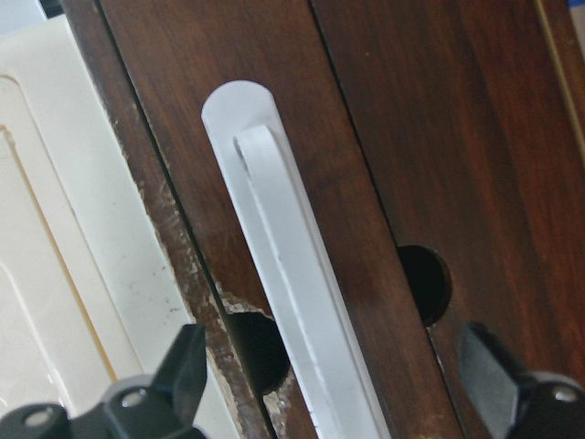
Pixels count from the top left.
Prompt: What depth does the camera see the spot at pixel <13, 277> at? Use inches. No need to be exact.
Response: 7 inches from the camera.

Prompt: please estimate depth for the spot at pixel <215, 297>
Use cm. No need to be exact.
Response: It's about 18 centimeters away.

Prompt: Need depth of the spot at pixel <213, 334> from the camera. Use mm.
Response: 178 millimeters, roughly.

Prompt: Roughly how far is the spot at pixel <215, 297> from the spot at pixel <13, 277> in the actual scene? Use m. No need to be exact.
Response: Just about 0.08 meters.

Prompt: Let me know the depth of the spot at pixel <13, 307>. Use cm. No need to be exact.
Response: 18 centimeters, roughly.

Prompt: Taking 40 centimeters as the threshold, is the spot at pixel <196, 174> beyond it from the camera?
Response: No.

